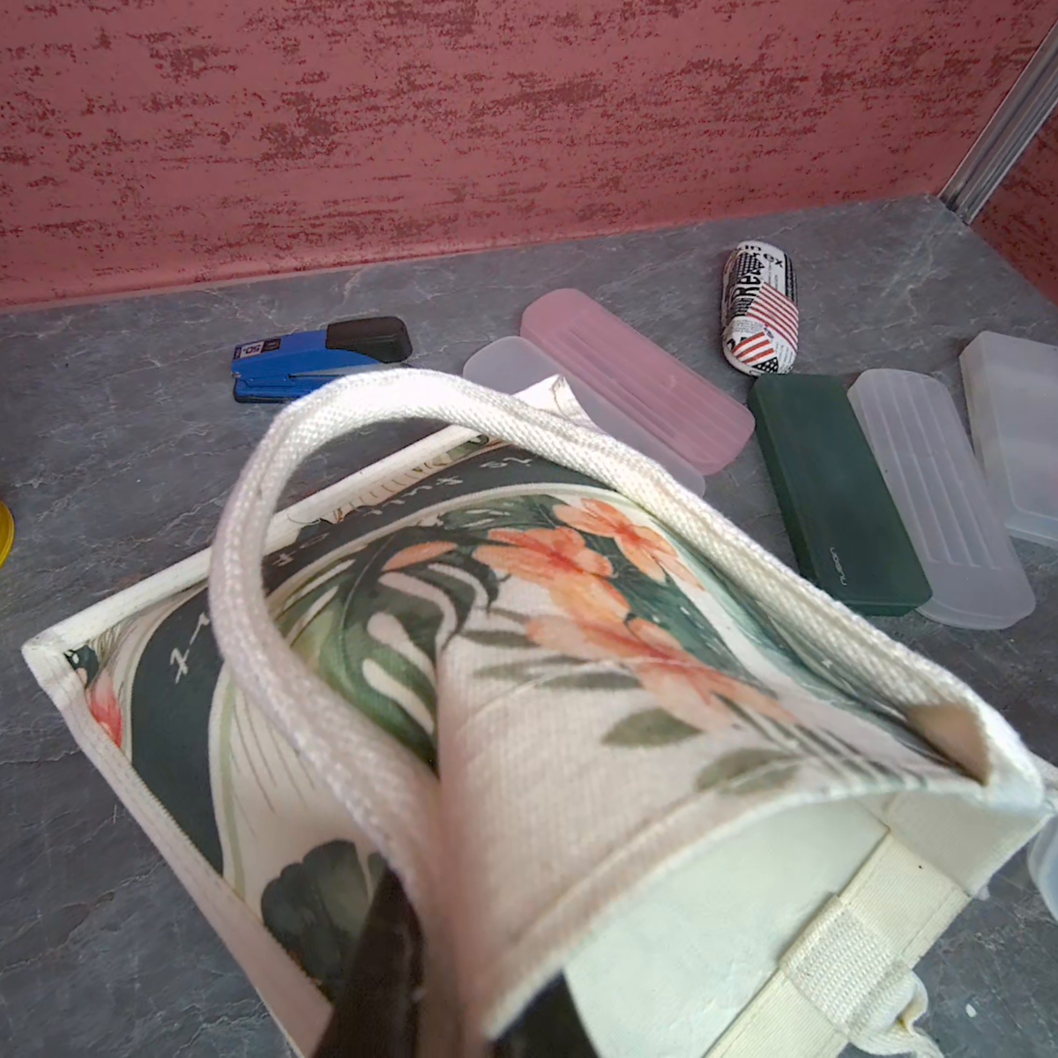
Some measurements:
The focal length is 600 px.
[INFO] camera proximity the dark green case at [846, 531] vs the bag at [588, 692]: the bag
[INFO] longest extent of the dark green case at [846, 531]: 20.1cm
